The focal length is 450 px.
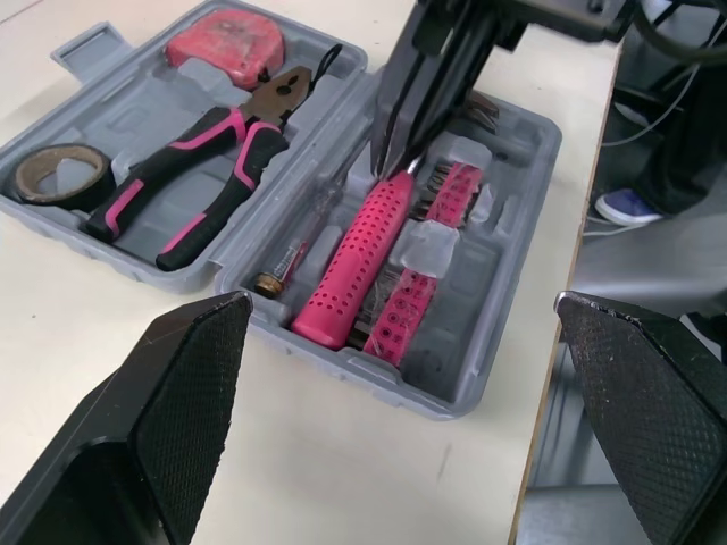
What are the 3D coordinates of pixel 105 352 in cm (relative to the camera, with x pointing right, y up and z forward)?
(-10.7, -3.3, 18.4)

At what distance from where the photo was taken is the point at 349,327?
19.3cm

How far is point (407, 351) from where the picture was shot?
19.8cm

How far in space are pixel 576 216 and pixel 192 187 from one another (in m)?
0.214

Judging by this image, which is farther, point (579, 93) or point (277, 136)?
point (579, 93)

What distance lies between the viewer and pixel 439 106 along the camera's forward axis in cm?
17.9

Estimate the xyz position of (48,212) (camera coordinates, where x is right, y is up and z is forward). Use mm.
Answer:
(-144, 27, 204)

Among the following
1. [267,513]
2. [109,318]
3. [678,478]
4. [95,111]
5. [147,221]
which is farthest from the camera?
[95,111]

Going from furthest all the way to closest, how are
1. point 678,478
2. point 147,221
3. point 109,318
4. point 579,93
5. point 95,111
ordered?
point 579,93
point 95,111
point 147,221
point 109,318
point 678,478

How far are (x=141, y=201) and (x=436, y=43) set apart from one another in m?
0.153

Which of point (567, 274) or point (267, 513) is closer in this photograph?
point (267, 513)

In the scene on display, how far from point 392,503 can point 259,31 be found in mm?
276

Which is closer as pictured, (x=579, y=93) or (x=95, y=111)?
(x=95, y=111)

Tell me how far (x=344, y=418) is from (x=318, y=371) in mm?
23

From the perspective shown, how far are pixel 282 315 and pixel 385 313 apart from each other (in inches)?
1.76

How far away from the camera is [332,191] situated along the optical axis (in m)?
0.235

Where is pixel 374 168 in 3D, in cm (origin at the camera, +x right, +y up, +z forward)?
(0.5, 4.6, 19.8)

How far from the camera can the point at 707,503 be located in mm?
60

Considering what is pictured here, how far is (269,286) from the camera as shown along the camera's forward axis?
0.200 meters

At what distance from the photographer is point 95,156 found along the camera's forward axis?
227 millimetres

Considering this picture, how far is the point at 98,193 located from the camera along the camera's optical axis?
0.218 metres

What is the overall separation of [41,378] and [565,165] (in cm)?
29.6

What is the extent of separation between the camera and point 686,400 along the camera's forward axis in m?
0.063
